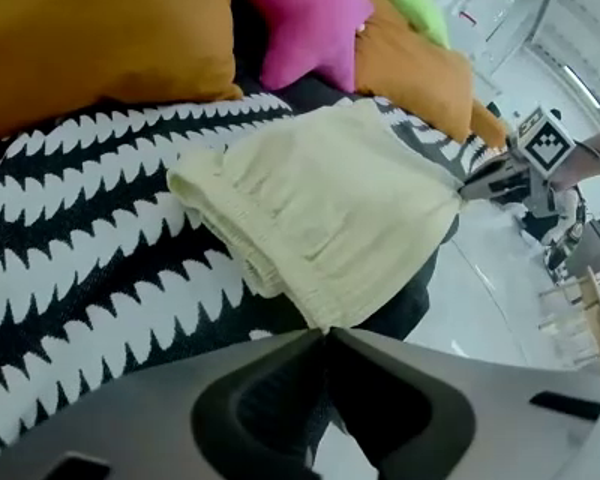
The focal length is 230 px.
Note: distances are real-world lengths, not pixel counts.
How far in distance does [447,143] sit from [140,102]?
30.32 inches

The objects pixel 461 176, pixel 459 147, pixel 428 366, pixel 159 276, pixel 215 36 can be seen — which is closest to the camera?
pixel 428 366

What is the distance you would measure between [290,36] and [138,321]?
45.9cm

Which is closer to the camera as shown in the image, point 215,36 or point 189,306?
point 189,306

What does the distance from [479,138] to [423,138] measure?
46.6 cm

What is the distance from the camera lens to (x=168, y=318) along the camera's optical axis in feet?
0.450

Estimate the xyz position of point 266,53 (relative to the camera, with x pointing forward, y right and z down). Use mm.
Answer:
(337, -71, -341)

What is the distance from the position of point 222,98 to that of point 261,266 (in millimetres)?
237

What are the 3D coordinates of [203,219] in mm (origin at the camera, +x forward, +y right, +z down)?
(167, -74, -15)

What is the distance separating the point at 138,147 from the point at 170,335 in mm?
163

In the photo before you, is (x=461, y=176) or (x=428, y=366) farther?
(x=461, y=176)

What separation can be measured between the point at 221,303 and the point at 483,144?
1.036 m

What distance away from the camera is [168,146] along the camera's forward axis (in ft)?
0.630

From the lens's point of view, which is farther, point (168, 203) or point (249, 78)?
point (249, 78)

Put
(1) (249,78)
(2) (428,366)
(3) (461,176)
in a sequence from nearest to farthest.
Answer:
1. (2) (428,366)
2. (1) (249,78)
3. (3) (461,176)

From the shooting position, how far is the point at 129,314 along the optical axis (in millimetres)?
127

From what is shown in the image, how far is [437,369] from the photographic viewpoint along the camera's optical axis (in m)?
0.062

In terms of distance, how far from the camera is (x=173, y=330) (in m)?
0.135

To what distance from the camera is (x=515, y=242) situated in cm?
150.4

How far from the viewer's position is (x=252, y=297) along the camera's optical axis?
0.546 feet

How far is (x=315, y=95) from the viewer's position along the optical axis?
39.5 cm

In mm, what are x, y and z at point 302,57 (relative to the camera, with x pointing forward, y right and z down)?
(342, -3, -337)

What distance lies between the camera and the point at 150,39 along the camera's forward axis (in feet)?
0.489
